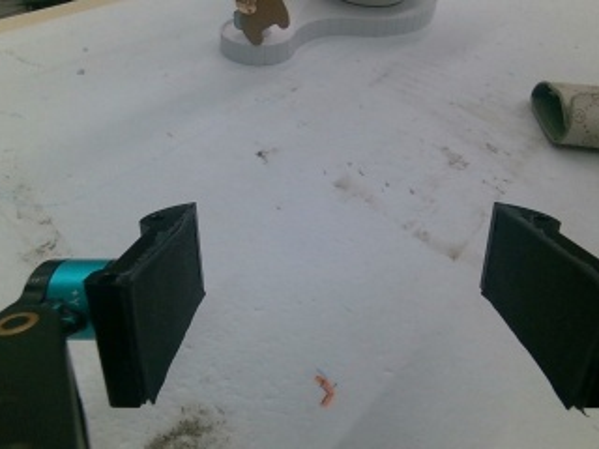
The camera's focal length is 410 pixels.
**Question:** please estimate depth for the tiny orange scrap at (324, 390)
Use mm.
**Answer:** 150 mm

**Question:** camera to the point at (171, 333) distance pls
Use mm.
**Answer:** 85 mm

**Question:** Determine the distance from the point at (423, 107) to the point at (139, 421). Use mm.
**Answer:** 251 mm

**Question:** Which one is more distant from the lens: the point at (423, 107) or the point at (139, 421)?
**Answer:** the point at (423, 107)

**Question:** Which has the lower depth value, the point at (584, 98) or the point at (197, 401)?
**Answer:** the point at (197, 401)

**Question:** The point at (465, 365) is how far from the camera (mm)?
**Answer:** 159 mm

